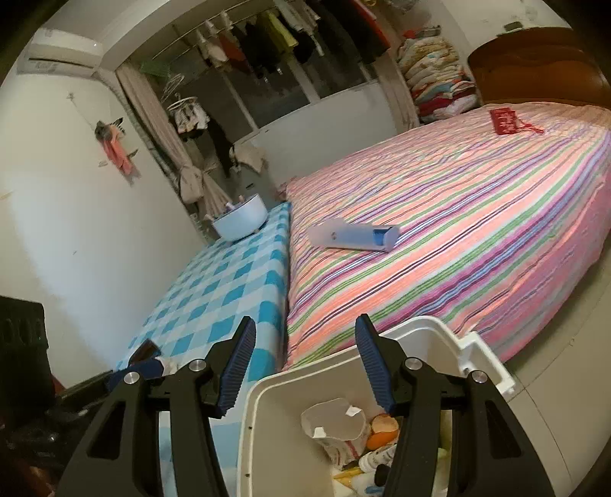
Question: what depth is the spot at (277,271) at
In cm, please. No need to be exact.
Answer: Looking through the camera, the spot at (277,271) is about 51 centimeters away.

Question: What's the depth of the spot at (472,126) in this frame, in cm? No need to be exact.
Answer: The spot at (472,126) has a depth from the camera of 79 centimeters.

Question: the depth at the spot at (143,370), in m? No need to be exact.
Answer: The camera sees the spot at (143,370) at a depth of 0.15 meters.

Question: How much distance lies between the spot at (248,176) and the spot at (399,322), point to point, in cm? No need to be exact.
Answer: As the crow flies, the spot at (248,176) to the spot at (399,322) is 209 centimeters.

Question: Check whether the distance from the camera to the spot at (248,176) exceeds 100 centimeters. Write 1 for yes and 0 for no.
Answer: 1

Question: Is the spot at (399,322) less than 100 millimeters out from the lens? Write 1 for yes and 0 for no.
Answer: 0

